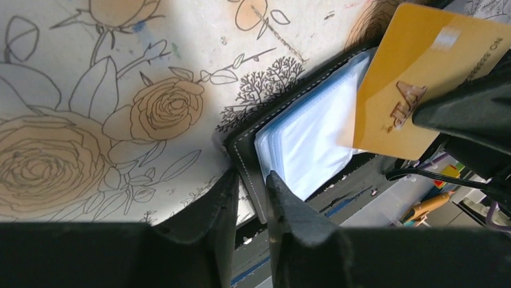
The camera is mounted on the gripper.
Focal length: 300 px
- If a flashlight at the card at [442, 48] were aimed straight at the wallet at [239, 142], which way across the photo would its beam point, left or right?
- left
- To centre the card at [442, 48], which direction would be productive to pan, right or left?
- right
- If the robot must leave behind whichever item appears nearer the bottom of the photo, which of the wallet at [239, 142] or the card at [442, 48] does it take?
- the card
